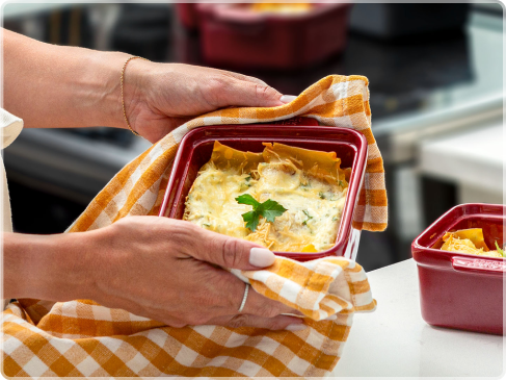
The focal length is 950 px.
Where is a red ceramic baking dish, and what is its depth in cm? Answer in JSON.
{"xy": [253, 143], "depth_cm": 74.8}
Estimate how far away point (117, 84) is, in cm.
82.6
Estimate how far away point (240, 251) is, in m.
0.629
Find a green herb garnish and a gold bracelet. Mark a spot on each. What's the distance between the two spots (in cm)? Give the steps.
Green herb garnish: pixel (259, 210), depth ≈ 69.1 cm
Gold bracelet: pixel (123, 95), depth ≈ 82.7 cm
Gap across the image ≈ 15.2 cm
Depth gap = 82.7 − 69.1 = 13.6 cm
Straight-line distance = √(gap across the image² + depth gap²) = √(15.2² + 13.6²) = 20.4 cm
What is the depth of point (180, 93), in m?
0.779
